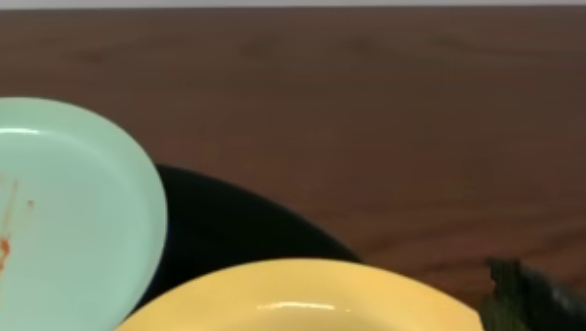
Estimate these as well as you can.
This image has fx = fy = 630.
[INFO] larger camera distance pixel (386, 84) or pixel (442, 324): Pixel (386, 84)
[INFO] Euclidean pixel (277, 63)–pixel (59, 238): 9.8 inches
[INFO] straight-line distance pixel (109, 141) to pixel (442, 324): 7.2 inches
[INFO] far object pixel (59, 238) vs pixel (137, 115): Pixel (137, 115)
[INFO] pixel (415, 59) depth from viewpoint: 20.4 inches
